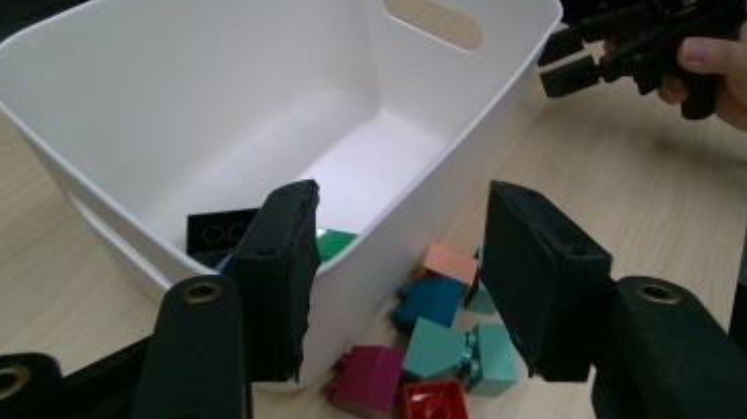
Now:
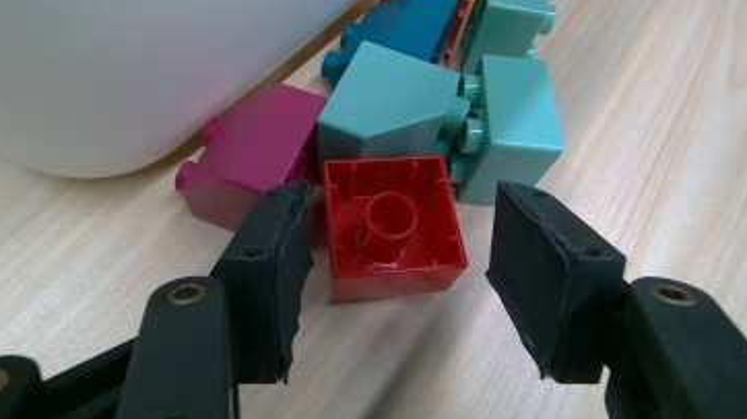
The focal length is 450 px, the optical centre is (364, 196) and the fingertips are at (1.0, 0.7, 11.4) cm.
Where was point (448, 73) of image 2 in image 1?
[461, 335]
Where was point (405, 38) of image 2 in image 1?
[439, 314]
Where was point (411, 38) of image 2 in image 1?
[442, 313]
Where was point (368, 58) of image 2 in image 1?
[423, 330]
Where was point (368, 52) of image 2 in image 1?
[423, 325]
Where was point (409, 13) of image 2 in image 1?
[439, 296]
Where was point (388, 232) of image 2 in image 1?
out of view
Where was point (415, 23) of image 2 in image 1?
[443, 302]
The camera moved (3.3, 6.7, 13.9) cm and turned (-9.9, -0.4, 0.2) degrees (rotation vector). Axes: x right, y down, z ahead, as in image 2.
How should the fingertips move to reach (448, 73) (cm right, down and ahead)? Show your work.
Match in image 1: (461, 335)
Lens distortion: small
Without the rotation = (461, 335) rotated by (9.9, 0.4, -0.2) degrees = (461, 253)
Shift in y = 253 - 73 = 180 px
Pixels from centre = 253 - 196 = 57 px
Depth = (focal length * move down - pixels from centre * move ahead) / shift = (450 * 6.7 - 57 * 13.9) / 180 = (3015 - 792.3) / 180 = 2222.7 / 180 = 12.3 cm
Right of the camera = (x - centre x) * depth / focal length = (448 - 364) * 12.3 / 450 = 2.3 cm
Down from the camera = (y - centre y) * depth / focal length = (73 - 196) * 12.3 / 450 = -3.4 cm
Offset = (right, down, depth) - fingertips = (2.3, -3.4, 12.3) - (1.0, 0.7, 11.4) = (1.3, -4.1, 0.9) cm
Between the fingers? no
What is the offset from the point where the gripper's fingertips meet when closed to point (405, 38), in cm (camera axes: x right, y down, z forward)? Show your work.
Match in image 1: (439, 314)
Lens distortion: small
Without the rotation = (439, 314) rotated by (9.9, 0.4, -0.2) degrees = (440, 234)
Shift in y = 234 - 38 = 196 px
Pixels from centre = 234 - 196 = 38 px
Depth = (focal length * move down - pixels from centre * move ahead) / shift = (450 * 6.7 - 38 * 13.9) / 196 = (3015 - 528.2) / 196 = 2486.8 / 196 = 12.7 cm
Right of the camera = (x - centre x) * depth / focal length = (405 - 364) * 12.7 / 450 = 1.2 cm
Down from the camera = (y - centre y) * depth / focal length = (38 - 196) * 12.7 / 450 = -4.5 cm
Offset = (right, down, depth) - fingertips = (1.2, -4.5, 12.7) - (1.0, 0.7, 11.4) = (0.2, -5.2, 1.3) cm
Between the fingers? no
